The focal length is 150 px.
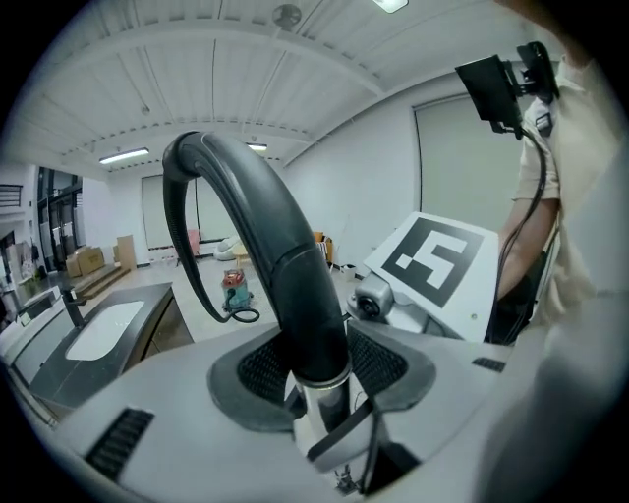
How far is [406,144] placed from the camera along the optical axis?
1518 millimetres

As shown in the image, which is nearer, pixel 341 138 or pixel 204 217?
pixel 341 138

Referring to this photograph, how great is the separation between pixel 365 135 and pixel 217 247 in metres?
4.249

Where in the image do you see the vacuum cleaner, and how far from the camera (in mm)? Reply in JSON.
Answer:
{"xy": [234, 290], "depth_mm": 1559}

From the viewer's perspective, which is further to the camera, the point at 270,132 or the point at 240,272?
the point at 270,132

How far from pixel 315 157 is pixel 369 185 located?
1.732m

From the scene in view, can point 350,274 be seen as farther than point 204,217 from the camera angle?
No

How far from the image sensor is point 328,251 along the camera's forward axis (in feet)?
9.733

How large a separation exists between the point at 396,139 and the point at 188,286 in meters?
4.014

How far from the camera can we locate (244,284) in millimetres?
1675

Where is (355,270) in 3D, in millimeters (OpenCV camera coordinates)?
(665, 352, 2502)

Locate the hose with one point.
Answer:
(276, 246)

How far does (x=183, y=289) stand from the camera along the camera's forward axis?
200.3 centimetres

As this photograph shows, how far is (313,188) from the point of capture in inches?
133.58

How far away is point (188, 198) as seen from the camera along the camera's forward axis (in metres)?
3.380

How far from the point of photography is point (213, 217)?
3900 millimetres

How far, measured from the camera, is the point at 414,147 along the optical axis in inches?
57.28

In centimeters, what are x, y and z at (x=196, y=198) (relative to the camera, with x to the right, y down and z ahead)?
(-351.0, -150.0, 351.1)

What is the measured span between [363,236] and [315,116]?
92.52 inches
